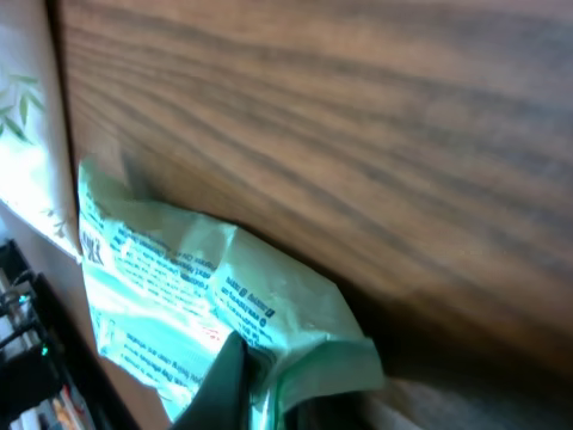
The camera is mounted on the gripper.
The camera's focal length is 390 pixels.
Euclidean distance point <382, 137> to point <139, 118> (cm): 9.1
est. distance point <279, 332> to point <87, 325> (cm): 35.6
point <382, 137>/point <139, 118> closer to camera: point <382, 137>
